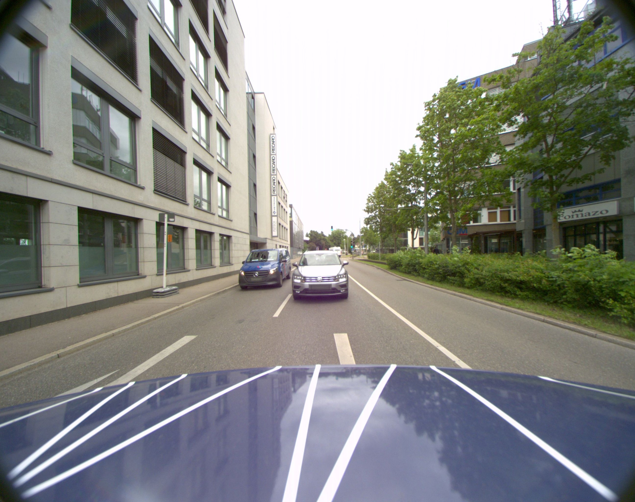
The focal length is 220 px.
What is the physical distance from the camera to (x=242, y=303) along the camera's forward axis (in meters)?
7.91

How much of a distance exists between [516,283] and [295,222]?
54.1 m

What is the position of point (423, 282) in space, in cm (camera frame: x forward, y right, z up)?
(1142, 536, -148)

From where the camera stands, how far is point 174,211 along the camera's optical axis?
9.57 m

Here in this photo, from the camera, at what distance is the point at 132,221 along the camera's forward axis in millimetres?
7370

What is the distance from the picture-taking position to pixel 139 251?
7721mm

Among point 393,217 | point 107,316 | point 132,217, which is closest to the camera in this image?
point 107,316

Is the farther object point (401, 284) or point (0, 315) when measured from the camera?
point (401, 284)

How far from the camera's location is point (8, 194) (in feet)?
14.5

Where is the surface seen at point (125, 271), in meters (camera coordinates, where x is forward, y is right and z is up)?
(7.41, -6.42, -0.61)

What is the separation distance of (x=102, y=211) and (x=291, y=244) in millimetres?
48136

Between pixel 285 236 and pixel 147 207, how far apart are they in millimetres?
31910

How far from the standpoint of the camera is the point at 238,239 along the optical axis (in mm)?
16917

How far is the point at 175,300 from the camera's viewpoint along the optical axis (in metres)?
8.03

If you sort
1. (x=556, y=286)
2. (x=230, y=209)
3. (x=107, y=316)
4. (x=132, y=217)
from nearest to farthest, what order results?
(x=556, y=286), (x=107, y=316), (x=132, y=217), (x=230, y=209)

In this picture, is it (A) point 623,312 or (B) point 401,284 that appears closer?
(A) point 623,312

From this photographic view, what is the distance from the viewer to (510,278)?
6530 mm

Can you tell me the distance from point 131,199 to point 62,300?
3555mm

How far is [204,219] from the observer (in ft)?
39.6

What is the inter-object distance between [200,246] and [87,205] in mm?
6089

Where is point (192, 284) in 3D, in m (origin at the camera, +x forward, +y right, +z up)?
(10.68, -6.05, -1.49)

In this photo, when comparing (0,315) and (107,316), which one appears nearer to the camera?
(0,315)

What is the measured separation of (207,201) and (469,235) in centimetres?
2755
